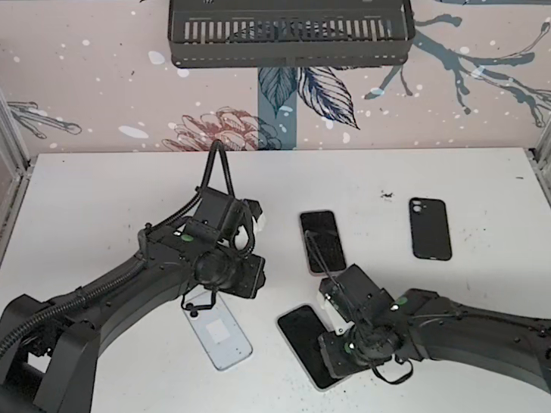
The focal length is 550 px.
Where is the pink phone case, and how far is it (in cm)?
(325, 251), 107.8 cm
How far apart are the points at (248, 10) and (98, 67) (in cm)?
34.7
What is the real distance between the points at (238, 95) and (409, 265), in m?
0.49
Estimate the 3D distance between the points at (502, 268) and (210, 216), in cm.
62.5
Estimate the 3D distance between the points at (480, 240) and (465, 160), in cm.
23.7
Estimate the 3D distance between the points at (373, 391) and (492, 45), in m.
0.69
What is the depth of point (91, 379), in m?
0.50
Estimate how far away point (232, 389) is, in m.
0.91
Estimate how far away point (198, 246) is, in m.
0.68
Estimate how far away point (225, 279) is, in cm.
79.0
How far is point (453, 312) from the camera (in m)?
0.62
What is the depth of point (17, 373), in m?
0.50
